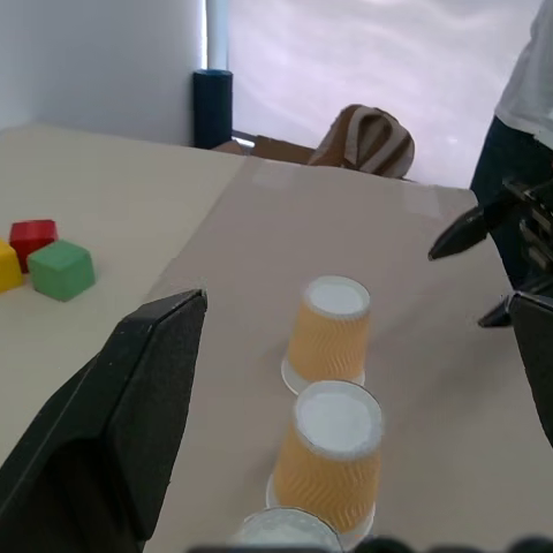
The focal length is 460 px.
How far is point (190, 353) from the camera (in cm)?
9.2
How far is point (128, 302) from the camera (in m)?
0.446
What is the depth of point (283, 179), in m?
0.749
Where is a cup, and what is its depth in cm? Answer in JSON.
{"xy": [326, 350], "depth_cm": 34.5}
